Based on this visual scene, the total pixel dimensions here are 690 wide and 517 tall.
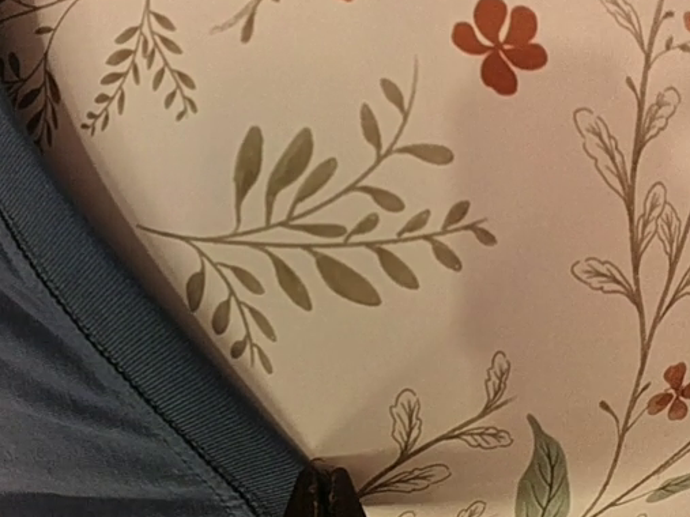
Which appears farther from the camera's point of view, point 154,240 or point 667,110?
point 154,240

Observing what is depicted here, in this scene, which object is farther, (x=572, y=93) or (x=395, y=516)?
(x=395, y=516)

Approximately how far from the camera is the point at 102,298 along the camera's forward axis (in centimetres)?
8.9

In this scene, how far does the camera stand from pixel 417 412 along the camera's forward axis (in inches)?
3.48

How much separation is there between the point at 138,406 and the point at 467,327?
0.072m

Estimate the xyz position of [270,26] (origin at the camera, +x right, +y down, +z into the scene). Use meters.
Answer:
(-0.013, -0.042, 0.077)

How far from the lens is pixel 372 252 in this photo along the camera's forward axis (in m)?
0.083

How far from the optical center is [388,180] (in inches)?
3.15

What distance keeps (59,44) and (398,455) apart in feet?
0.386

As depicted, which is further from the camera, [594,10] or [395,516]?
[395,516]

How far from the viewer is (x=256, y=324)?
8.9cm

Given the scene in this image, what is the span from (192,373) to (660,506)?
116 mm

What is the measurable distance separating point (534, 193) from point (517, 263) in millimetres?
13

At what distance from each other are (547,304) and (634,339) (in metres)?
0.021

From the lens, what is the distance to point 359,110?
3.07 inches

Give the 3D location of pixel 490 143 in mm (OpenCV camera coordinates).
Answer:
(25, -20, 76)

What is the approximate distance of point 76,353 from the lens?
9.4 centimetres

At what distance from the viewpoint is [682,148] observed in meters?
0.070

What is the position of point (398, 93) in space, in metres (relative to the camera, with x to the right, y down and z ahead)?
(0.009, -0.028, 0.077)

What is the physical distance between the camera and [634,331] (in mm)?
78

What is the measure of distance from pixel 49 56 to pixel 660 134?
0.423 ft
